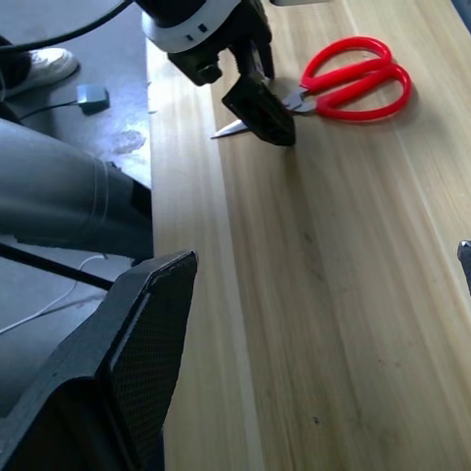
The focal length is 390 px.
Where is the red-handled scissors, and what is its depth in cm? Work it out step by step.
Position in the image: (372, 73)
Endpoints: (305, 70), (411, 88)
Size in the image = sqrt((411 - 305)**2 + (88 - 70)**2) = 108 px
Real size ~ 8.8 cm
Distance = focal length * real size / size in the image = 390 * 8.8 / 108 = 31.8 cm
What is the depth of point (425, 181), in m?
0.28
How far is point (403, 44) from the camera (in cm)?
33.6
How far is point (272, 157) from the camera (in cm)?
29.0
